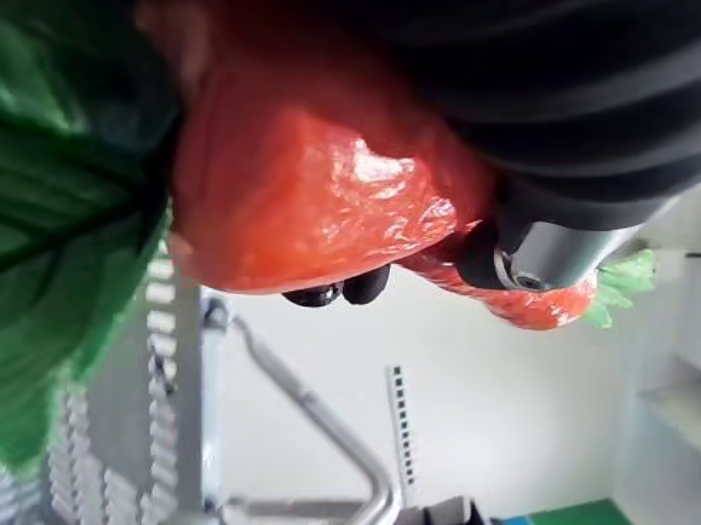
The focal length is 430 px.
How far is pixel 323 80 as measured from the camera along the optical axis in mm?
61

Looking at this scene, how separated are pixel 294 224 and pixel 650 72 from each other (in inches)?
1.98

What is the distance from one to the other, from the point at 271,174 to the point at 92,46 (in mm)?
34

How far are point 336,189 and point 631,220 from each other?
5.2cm

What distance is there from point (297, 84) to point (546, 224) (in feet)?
0.172

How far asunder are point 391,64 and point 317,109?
1.4 cm

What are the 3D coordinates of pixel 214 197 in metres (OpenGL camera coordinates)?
(-0.022, 0.011, -0.069)

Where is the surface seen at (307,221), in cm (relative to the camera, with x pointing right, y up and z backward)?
(-0.7, 0.6, -6.8)

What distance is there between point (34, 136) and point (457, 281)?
10.2 cm

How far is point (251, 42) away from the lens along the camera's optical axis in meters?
0.060

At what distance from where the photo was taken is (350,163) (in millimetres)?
64

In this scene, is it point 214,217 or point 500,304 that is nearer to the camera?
point 214,217

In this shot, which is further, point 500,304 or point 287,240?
point 500,304

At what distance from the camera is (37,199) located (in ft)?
0.202

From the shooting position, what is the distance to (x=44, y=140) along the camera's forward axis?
61 millimetres

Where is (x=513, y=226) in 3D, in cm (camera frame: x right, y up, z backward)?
(3.2, 0.7, -8.6)

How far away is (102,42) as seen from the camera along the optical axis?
2.49 inches

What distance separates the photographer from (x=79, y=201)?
0.213ft

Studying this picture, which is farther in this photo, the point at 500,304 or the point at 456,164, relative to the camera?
the point at 500,304

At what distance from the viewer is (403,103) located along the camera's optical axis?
0.066 meters

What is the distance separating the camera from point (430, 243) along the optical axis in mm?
85
